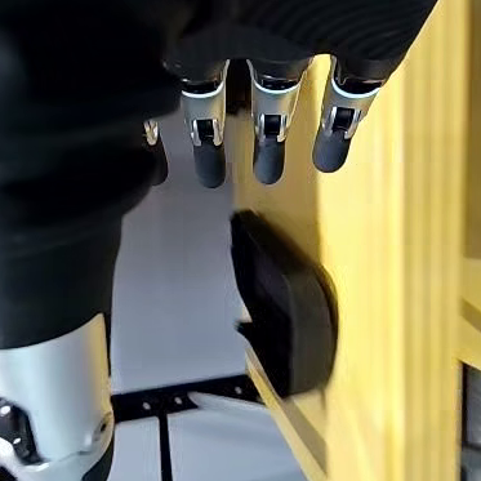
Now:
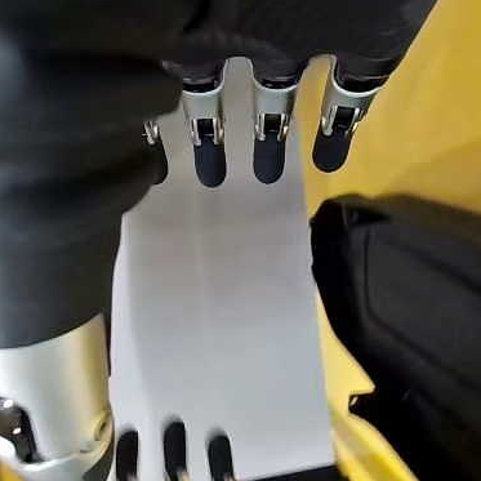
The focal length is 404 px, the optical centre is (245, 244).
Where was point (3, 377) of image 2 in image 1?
on the gripper
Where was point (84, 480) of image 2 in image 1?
on the gripper
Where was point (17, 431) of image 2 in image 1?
on the gripper
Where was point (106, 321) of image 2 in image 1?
on the gripper
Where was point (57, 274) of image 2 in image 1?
on the gripper
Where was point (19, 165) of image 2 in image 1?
on the gripper
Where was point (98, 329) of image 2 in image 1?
on the gripper
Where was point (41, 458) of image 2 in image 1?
on the gripper
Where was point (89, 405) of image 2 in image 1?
on the gripper
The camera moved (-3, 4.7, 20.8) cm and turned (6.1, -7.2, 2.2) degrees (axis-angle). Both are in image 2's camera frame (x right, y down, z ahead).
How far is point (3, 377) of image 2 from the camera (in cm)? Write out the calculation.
In image 1: it moves with the camera, so can't triangulate
Depth ≈ 7.7 cm
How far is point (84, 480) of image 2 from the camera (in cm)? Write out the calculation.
In image 1: it moves with the camera, so can't triangulate
Depth ≈ 9.2 cm
